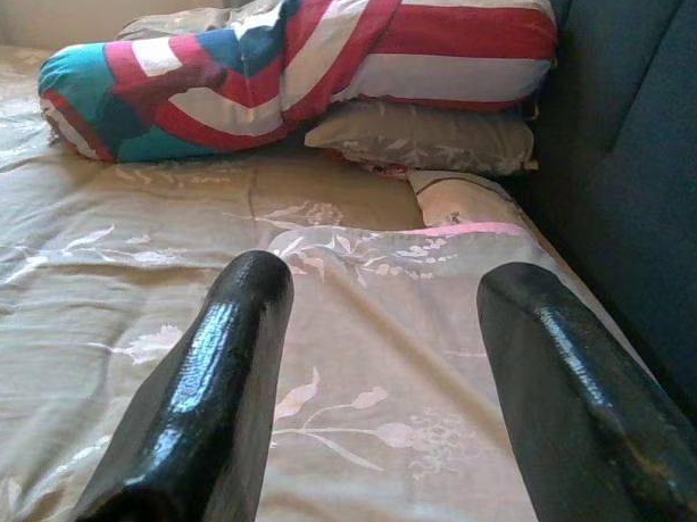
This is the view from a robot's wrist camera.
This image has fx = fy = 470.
measured depth of the spot at pixel (155, 82) (m): 0.764
estimated depth of the spot at pixel (595, 355) (m): 0.066
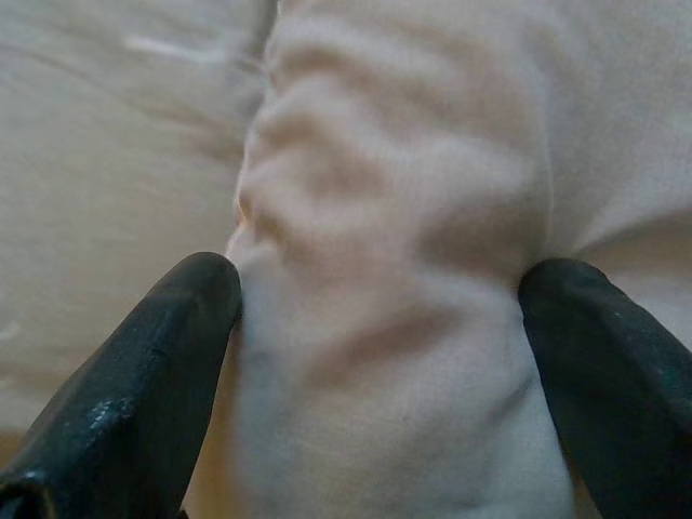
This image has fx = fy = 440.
measured depth of the spot at pixel (523, 137) (m): 0.082
estimated depth of the spot at pixel (111, 95) (m): 0.158
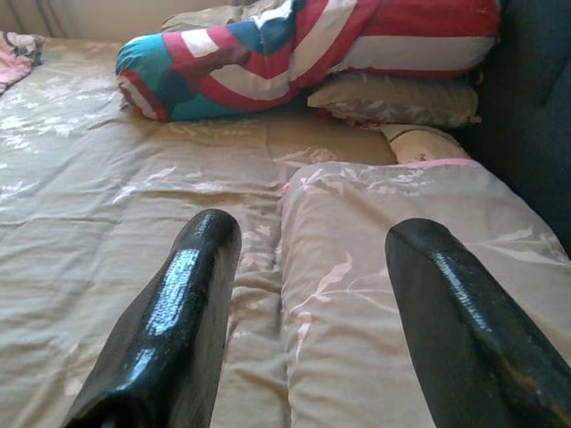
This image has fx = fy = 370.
measured depth of the spot at pixel (335, 339) (m): 0.374
estimated depth of the spot at pixel (306, 144) (m): 0.866
